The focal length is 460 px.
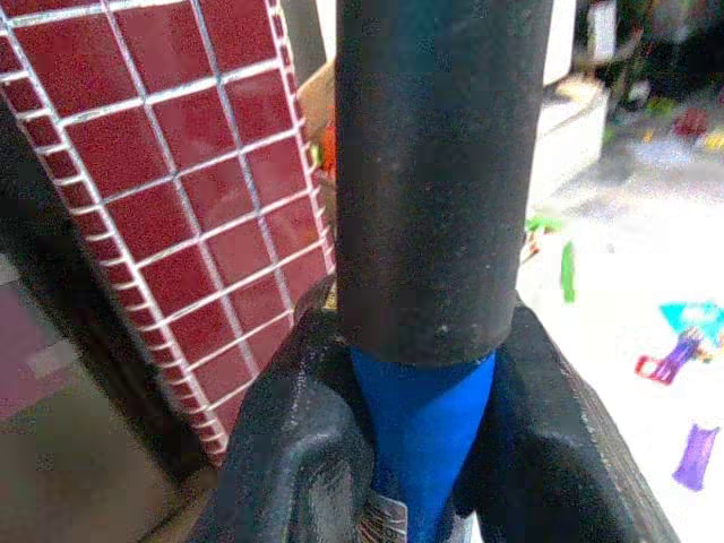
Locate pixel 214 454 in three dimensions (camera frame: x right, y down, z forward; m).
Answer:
(-0.141, 0.179, 0.429)

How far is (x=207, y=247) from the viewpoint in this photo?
34.5cm

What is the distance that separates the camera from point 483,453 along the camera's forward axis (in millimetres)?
65

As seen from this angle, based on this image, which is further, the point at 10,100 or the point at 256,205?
the point at 256,205

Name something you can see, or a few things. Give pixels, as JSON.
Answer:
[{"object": "black grip", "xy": [437, 171]}]

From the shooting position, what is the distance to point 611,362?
3.539ft

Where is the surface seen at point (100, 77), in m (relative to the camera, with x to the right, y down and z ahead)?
(-0.153, -0.108, 0.263)

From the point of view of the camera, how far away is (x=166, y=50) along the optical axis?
0.280 metres

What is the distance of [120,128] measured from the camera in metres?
0.279

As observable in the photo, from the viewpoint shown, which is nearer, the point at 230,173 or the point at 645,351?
the point at 230,173

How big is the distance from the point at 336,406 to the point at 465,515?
0.100ft

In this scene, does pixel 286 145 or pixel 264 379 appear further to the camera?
pixel 286 145

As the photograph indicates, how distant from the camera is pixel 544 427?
0.184 ft

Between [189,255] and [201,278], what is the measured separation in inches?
0.90

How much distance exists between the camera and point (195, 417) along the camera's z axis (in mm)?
396

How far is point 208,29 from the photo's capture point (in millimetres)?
292

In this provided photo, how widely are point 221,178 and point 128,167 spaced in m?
0.063
